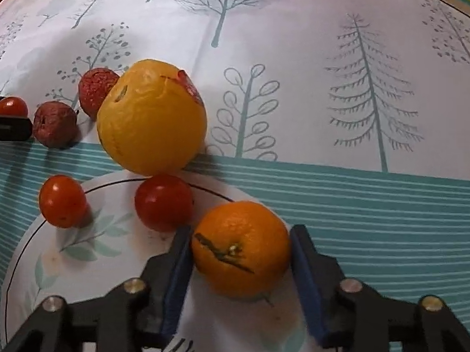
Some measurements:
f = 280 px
> Working left-to-right across the frame, which of the small orange seen at (241, 248) and the large yellow-orange citrus fruit seen at (153, 117) gets handled last, the small orange seen at (241, 248) or the large yellow-orange citrus fruit seen at (153, 117)?
the small orange
> If the small orange seen at (241, 248) started tipping sideways toward the large yellow-orange citrus fruit seen at (153, 117), which side of the small orange seen at (241, 248), left or right as the camera sees it, would need a brace?
left
